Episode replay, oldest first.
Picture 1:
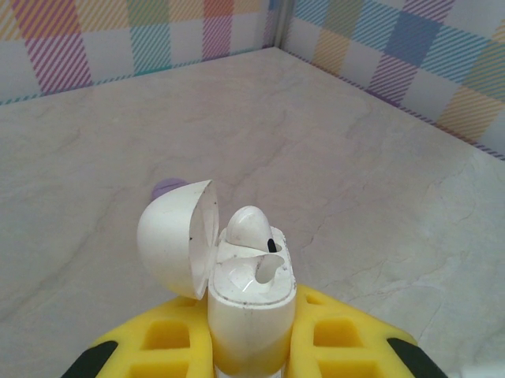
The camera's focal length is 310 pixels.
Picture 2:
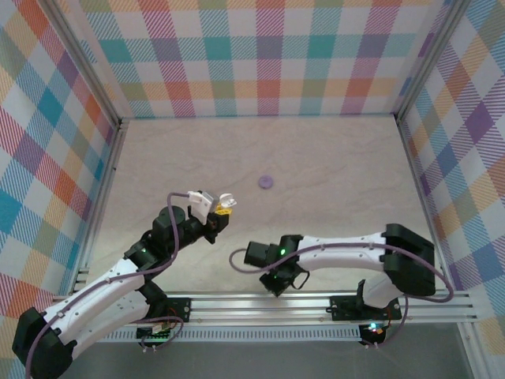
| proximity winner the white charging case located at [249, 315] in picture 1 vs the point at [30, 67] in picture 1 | the white charging case located at [249, 315] in picture 1 |
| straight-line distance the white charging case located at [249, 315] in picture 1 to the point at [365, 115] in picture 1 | 63.6 cm |
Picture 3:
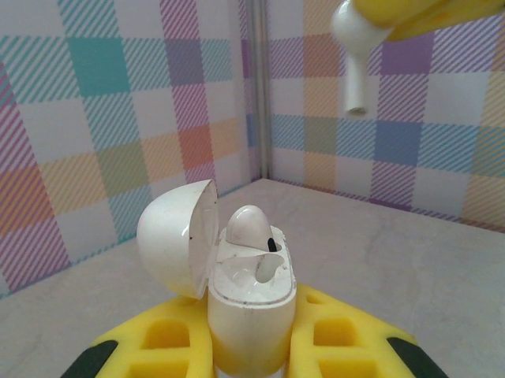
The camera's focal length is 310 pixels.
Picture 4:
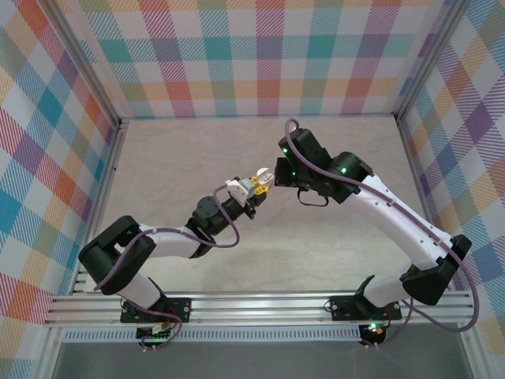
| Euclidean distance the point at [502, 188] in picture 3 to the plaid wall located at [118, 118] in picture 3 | 68.3 cm |
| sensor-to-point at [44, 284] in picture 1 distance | 28.3 cm |
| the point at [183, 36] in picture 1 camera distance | 66.3 cm |
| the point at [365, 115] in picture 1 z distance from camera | 62.3 cm |
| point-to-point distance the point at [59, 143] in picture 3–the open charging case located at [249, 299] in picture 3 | 52.0 cm |
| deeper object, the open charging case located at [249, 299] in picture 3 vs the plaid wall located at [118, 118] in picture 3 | the plaid wall |
